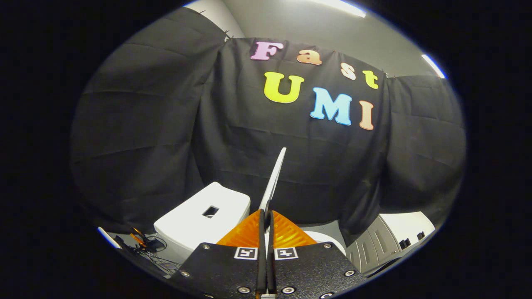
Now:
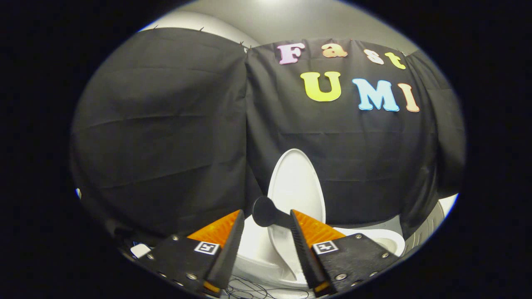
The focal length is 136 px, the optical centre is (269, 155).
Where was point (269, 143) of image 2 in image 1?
[215, 132]
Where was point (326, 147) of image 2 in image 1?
[268, 146]
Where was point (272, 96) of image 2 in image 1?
[230, 88]
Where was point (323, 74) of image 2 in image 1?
[288, 77]
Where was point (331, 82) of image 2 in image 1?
[292, 85]
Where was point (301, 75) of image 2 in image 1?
[266, 74]
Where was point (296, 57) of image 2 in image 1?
[269, 55]
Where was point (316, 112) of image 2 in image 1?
[268, 111]
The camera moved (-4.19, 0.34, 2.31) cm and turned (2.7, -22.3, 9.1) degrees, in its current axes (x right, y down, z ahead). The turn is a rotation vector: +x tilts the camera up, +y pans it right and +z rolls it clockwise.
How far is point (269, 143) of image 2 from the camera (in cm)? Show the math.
In image 1: (215, 132)
Lens distortion: small
Without the rotation = (215, 132) rotated by (-2.7, 22.3, -9.1) degrees = (268, 144)
Parallax in x = 268 - 269 = -1 px, too small to triangulate
Depth ≈ 109.9 cm
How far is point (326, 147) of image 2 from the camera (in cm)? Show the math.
In image 1: (268, 146)
Lens distortion: small
Without the rotation = (268, 146) rotated by (-2.7, 22.3, -9.1) degrees = (322, 148)
Parallax in x = 322 - 326 = -4 px, too small to triangulate
Depth ≈ 91.4 cm
